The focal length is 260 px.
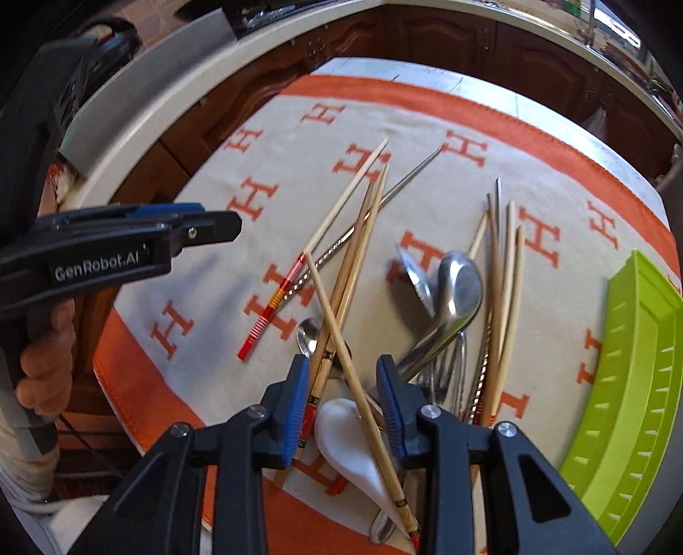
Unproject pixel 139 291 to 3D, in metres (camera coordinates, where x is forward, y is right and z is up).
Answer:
(0.231, -0.230, 0.003)

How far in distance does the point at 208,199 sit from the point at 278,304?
0.165 metres

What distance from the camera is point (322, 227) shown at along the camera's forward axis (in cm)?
20.4

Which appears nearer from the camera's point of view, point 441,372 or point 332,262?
point 441,372

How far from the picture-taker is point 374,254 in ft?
0.632

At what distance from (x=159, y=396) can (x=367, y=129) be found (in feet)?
1.121

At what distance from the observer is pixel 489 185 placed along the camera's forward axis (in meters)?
0.195

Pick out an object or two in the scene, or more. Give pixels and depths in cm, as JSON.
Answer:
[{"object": "white ceramic spoon", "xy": [354, 444], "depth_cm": 13.6}]

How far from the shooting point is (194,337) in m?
0.198

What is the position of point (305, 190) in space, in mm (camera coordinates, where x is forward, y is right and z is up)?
(226, -34, 96)

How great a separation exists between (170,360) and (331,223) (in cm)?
18.9

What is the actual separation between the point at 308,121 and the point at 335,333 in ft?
0.856

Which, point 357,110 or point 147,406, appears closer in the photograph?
point 147,406

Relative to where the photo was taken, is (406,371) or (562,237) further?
(562,237)

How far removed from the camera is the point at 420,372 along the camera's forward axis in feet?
0.510

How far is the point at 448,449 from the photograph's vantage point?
6.0 cm

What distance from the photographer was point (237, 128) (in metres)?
0.375

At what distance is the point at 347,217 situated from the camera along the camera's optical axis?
0.208 meters
